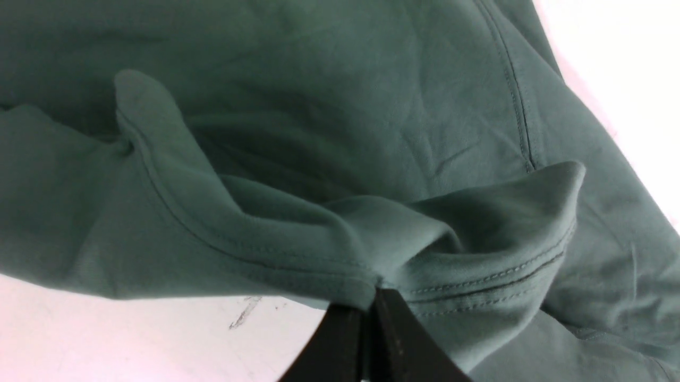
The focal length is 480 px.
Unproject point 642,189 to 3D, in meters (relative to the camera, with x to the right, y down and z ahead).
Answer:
(0.175, -0.006, 0.291)

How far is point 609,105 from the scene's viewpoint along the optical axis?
0.899 feet

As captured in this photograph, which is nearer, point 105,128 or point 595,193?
point 105,128

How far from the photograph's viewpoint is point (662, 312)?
30.0 cm

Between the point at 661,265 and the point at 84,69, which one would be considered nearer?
the point at 84,69

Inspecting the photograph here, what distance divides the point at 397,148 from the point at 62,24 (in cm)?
18.2

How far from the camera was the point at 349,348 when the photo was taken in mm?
87

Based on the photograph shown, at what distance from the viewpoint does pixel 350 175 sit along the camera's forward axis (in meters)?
0.269

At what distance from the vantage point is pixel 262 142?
263 mm

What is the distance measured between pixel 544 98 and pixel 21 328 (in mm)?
321

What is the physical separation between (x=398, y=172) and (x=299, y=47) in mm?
87

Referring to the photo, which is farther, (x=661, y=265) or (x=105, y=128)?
(x=661, y=265)

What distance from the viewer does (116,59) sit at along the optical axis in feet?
0.813

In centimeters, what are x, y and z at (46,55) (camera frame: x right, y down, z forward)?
(-15.3, -7.3, 24.3)

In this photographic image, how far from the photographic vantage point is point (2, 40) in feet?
0.779

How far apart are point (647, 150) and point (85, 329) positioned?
0.332m

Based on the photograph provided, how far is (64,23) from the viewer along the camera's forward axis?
9.45 inches

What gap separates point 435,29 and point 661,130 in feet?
0.465

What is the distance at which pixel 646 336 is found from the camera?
0.992 feet

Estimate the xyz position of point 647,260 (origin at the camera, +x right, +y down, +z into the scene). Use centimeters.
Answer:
(18.4, 3.7, 29.9)

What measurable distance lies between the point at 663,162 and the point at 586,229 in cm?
5.7
